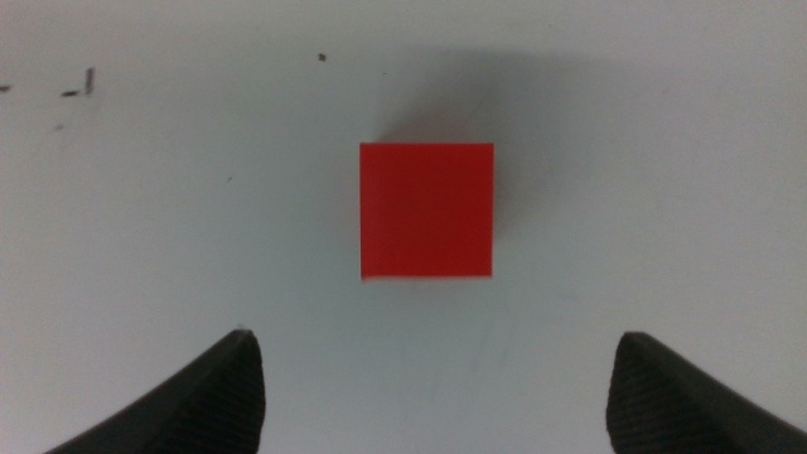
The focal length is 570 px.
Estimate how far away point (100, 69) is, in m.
0.253
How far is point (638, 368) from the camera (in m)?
0.104
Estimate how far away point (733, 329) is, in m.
0.265
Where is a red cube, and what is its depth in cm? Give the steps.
Pixel: (426, 180)
Edge pixels: (426, 144), (426, 276)
Apparent size = 276 − 144 = 132 px
Actual size ≈ 4.8 cm
Distance = focal length × actual size ÷ apparent size = 570 × 4.8 ÷ 132 = 20.7 cm
